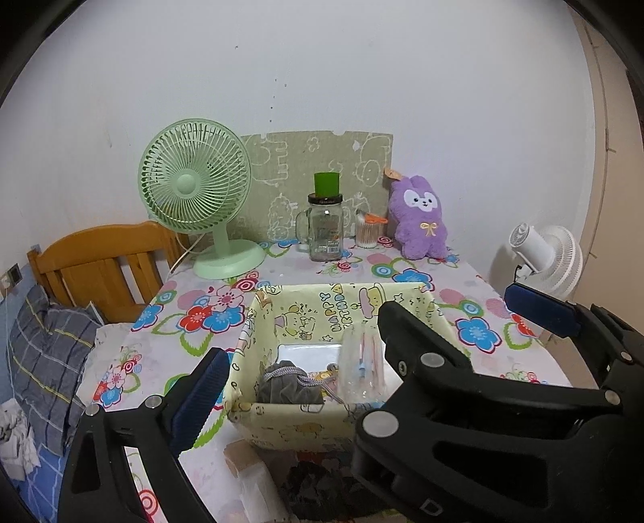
Query: Sweeping the green desk fan away from the green cap near column 327, row 182 means moving it which way in the image, left or right?
Result: Left
Query: If a vertical line swept across the image from left to right, which would it hit last: the green desk fan or the green cap near column 327, row 182?
Result: The green cap
